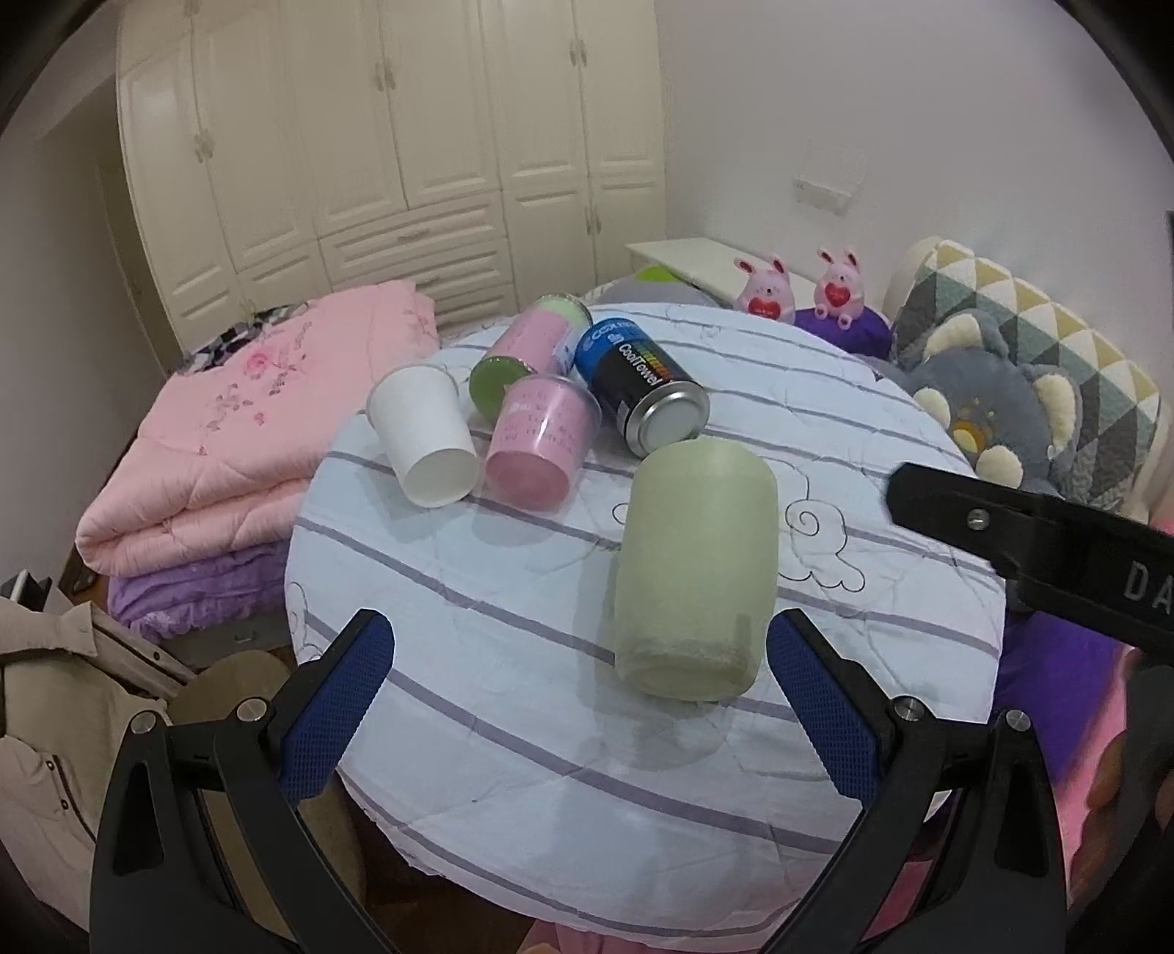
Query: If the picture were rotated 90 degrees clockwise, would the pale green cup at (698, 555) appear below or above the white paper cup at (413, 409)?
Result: below
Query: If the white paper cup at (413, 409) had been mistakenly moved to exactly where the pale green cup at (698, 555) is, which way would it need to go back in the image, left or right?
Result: left
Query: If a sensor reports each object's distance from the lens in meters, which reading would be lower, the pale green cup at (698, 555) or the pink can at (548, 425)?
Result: the pale green cup
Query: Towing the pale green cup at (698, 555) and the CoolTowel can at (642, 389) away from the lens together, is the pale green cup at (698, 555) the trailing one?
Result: yes
